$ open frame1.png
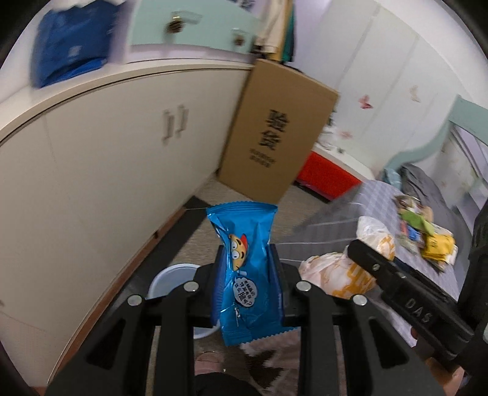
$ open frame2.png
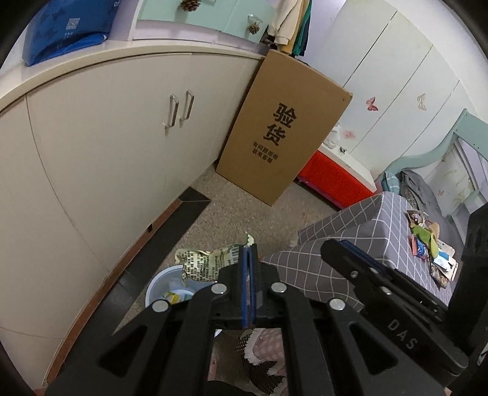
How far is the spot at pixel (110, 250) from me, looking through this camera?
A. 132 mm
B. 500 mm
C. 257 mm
B
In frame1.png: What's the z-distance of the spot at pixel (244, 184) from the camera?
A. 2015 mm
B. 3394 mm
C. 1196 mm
C
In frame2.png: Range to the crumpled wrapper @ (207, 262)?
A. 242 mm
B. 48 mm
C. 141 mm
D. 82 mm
C
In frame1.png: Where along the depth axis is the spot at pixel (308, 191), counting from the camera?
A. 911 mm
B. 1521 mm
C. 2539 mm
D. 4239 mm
B
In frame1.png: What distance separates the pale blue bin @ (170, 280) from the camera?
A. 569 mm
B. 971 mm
A
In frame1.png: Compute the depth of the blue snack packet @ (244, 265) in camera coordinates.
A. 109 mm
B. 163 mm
A
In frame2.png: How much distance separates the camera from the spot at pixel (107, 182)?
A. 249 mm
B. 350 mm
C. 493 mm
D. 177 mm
B
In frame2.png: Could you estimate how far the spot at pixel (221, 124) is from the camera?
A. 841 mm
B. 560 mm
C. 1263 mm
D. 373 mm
A
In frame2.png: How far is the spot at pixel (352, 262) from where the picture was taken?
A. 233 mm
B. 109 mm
B
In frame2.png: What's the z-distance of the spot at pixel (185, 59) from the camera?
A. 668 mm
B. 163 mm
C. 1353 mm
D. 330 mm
D
